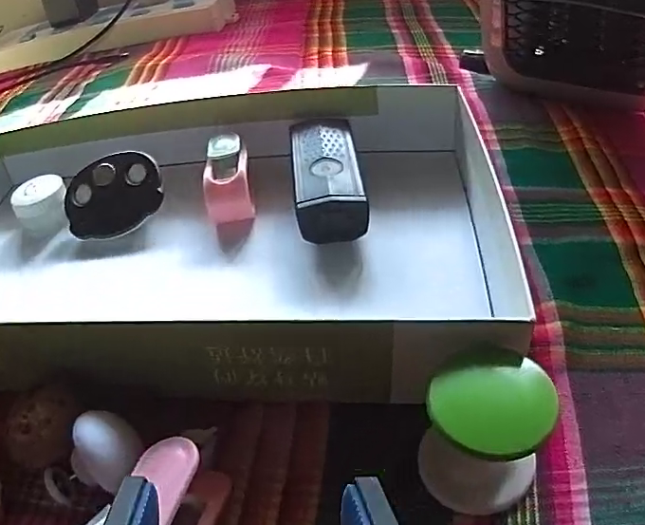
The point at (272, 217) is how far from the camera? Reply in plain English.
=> Seen from the camera, the point at (272, 217) lies at a depth of 0.243 metres.
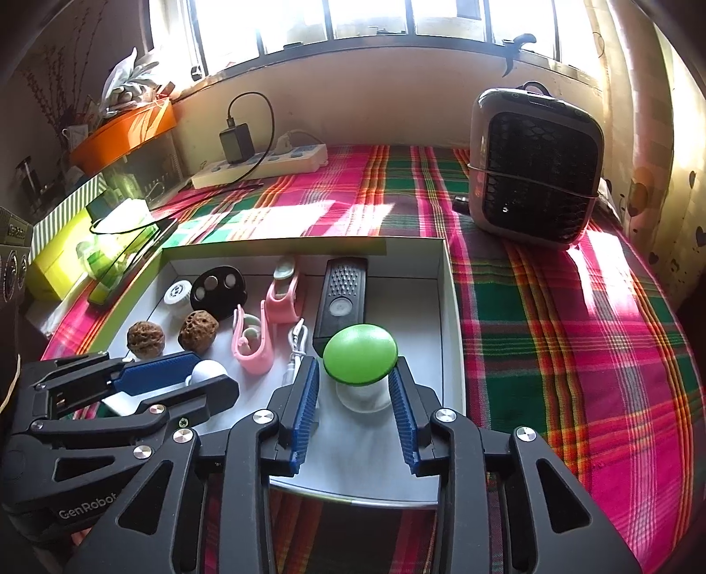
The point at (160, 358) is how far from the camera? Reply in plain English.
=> Seen from the camera, the point at (160, 358) lies at a depth of 0.127 metres.
